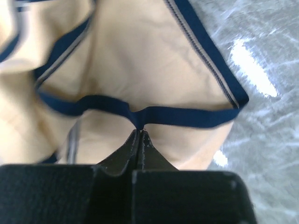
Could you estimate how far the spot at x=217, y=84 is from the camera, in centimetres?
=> The range from the camera to the spot at x=217, y=84 is 14.5 centimetres.
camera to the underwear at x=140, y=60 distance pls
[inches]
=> The range from the camera to the underwear at x=140, y=60 is 5.9 inches.
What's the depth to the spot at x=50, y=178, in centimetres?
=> The estimated depth of the spot at x=50, y=178 from the camera is 3.3 centimetres.
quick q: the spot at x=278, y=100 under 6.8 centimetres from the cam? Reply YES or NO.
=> NO
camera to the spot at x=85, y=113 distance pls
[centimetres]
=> From the lens, the spot at x=85, y=113 is about 16.6 centimetres away.
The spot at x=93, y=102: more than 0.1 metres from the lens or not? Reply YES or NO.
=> YES
